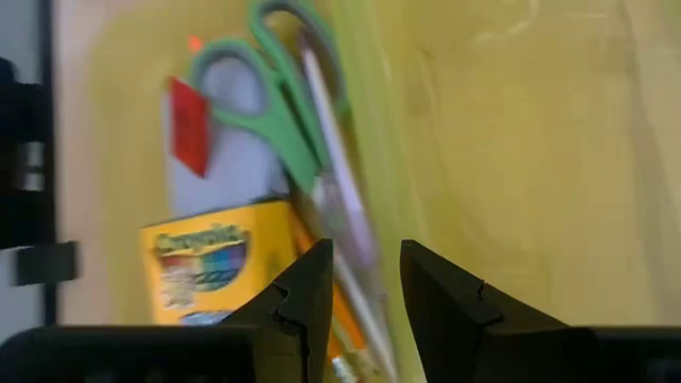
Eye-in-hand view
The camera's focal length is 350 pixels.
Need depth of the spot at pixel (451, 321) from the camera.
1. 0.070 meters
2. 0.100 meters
1
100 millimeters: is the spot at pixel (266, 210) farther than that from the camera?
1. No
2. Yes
2
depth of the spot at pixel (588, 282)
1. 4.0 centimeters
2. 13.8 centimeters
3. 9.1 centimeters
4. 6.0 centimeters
2
